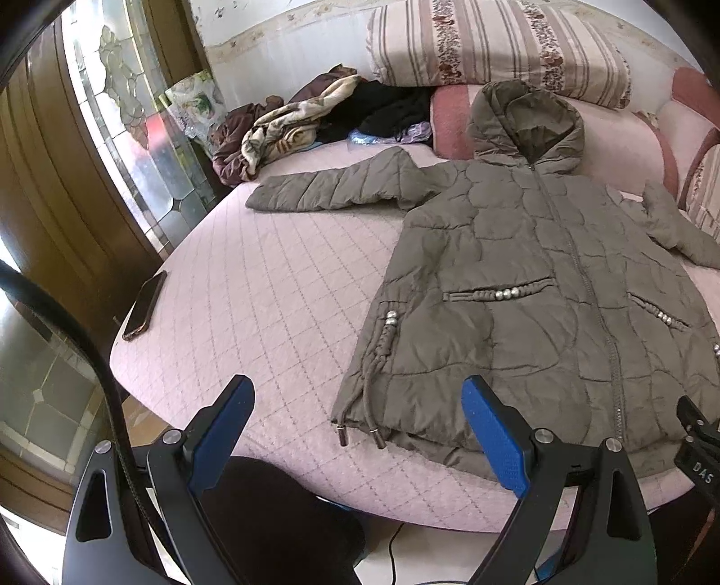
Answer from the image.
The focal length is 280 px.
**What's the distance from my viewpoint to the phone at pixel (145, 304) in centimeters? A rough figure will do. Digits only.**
41

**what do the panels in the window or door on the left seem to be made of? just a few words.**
patterned glass

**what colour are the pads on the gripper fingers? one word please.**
blue

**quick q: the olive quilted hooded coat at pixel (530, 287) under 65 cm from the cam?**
Yes.

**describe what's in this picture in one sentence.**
a quilted hooded coat is spread out on a rounded pink bed or couch, with a phone near the left edge, a pile of clothes and a striped pillow at the back, and gripper fingers with blue pads in front.

